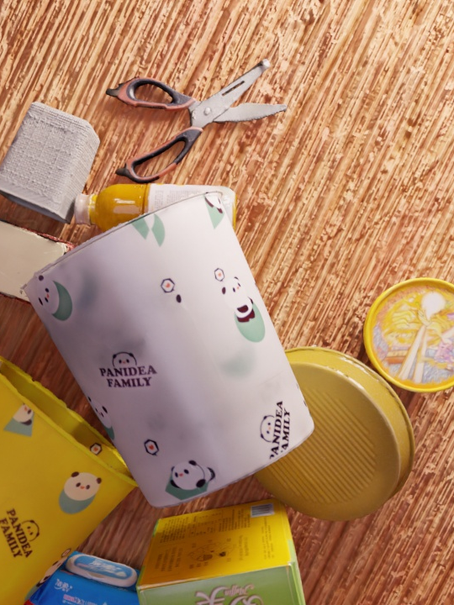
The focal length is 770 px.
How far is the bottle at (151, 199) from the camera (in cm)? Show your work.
Edge pixels: (73, 209), (235, 200)
Actual size across the view ≈ 19.1 cm
Size in pixels = √((235 - 73)² + (209 - 200)²) = 162 px
Depth = focal length · actual size / size in pixels = 770 · 19.1 / 162 = 90.8 cm
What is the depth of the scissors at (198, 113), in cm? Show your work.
Edge pixels: (106, 91), (268, 68)
Actual size across the view ≈ 19.8 cm
Size in pixels = √((268 - 106)² + (91 - 68)²) = 164 px
Depth = focal length · actual size / size in pixels = 770 · 19.8 / 164 = 93.0 cm
